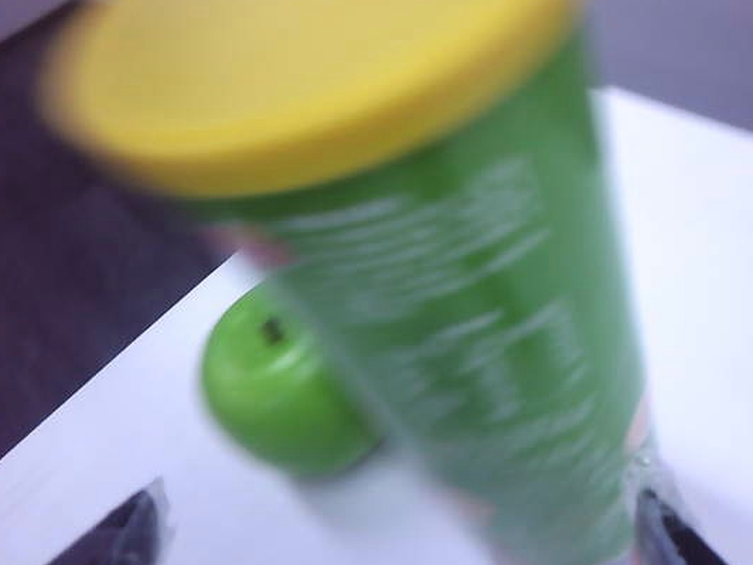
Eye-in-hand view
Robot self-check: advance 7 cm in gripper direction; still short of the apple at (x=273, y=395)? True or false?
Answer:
true
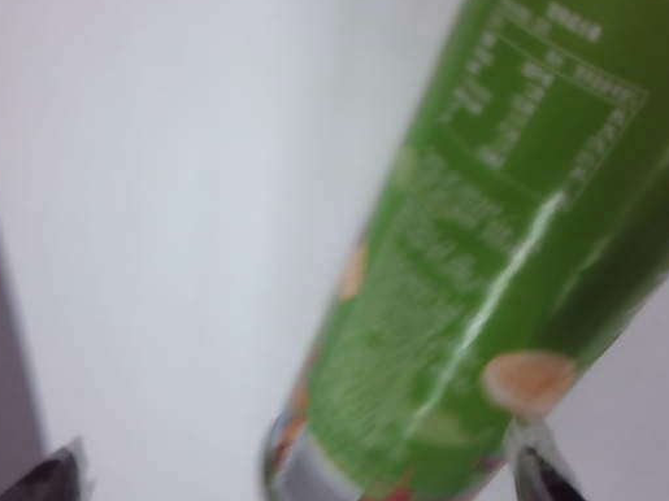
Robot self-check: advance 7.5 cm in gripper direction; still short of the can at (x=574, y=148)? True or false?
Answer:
false
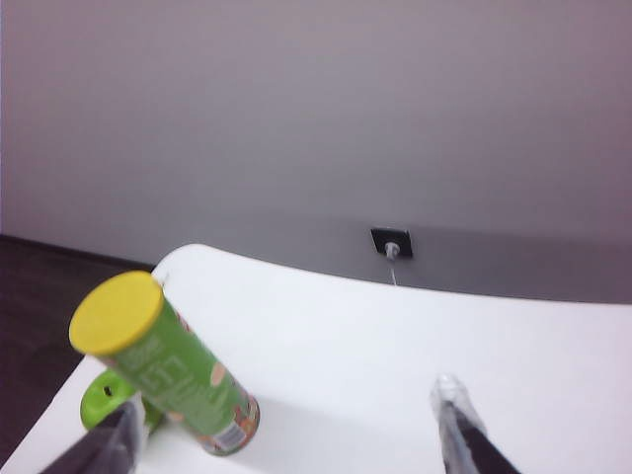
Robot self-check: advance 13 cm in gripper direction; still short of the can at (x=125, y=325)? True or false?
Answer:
true
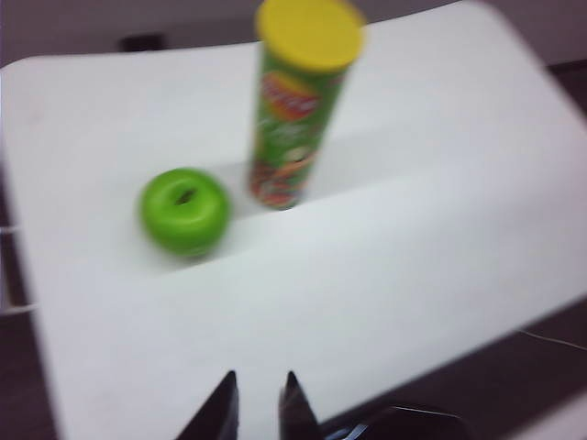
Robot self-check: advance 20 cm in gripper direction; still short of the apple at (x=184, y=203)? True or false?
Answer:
true
